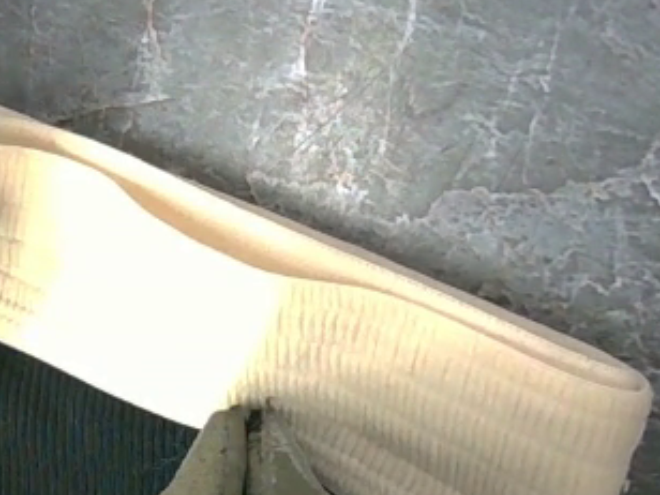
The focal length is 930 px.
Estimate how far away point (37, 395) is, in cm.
17.5
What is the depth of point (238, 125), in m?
0.152
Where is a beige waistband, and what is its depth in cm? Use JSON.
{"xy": [466, 418], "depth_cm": 13.0}
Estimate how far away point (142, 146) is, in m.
0.160
